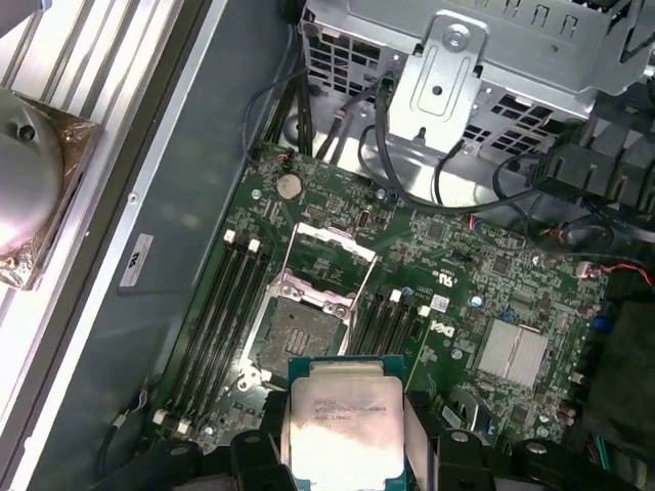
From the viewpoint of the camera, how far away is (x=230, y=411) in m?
0.314

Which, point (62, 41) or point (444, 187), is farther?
point (62, 41)

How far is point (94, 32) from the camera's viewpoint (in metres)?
0.371

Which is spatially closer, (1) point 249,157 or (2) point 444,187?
(1) point 249,157

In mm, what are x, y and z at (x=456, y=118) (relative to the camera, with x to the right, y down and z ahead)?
(82, -82, 250)

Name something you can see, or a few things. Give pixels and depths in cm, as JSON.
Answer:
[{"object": "metal drive cage", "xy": [461, 61], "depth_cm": 25.2}, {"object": "cpu cover", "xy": [330, 242], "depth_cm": 32.7}]

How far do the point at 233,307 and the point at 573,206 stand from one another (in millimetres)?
275

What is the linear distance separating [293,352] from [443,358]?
0.388ft

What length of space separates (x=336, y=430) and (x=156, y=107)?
0.158 metres

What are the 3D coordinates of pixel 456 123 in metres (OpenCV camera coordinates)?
(0.081, -0.078, 0.250)

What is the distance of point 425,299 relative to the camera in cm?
32.3

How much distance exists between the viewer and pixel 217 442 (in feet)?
1.039

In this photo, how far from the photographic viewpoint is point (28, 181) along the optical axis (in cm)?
31.9

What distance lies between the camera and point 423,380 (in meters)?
0.317

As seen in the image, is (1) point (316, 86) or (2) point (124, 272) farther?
(1) point (316, 86)

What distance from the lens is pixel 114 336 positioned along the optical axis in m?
0.224

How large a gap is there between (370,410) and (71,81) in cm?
39.4

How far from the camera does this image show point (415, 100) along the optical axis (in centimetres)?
25.1
